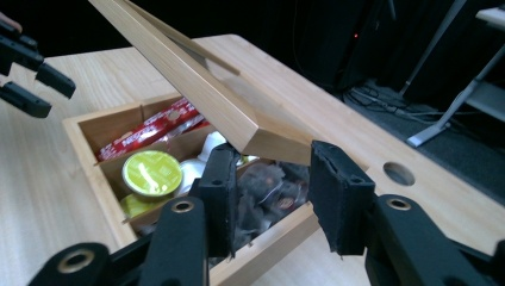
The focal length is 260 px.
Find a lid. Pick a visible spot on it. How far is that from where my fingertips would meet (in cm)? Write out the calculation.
Where the fingertips would meet: at (272, 158), depth ≈ 11.2 cm
Lid: at (151, 169), depth ≈ 24.3 cm
Forward = object depth - fingertip depth = 24.3 - 11.2 = 13.1 cm
Right of the fingertips ≈ -10.3 cm
Down from the fingertips ≈ 1.9 cm
Total distance = √(forward² + right² + down²) = √(13.1² + (-10.3)² + 1.9²) = 16.8 cm
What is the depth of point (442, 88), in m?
1.782
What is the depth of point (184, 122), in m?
0.307
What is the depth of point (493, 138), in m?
1.658
